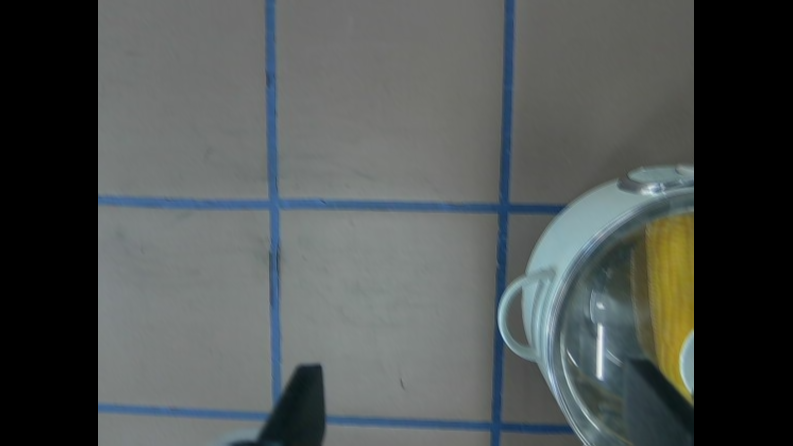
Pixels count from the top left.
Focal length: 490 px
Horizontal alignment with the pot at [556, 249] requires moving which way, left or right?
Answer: Right.
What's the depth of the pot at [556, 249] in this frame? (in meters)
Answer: Approx. 0.409 metres.
